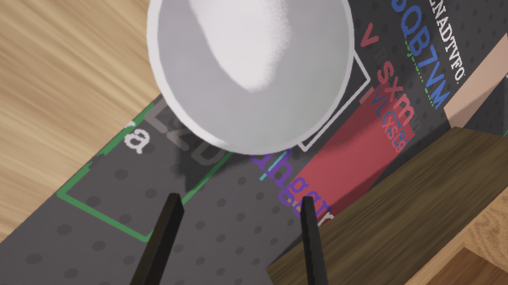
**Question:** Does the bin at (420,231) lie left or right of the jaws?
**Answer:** Right, I think.

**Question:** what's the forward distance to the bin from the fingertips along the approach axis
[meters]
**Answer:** Still 0.009 m.

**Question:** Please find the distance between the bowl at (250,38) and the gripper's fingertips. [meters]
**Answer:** Distance is 0.080 m.

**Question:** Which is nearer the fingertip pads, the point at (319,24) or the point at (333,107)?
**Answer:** It's the point at (333,107) that's closer.

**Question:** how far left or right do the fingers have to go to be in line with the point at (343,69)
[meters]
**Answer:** 0.048 m right to line up with the point at (343,69).

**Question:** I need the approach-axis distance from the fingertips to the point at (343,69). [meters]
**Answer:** 0.037 m more.

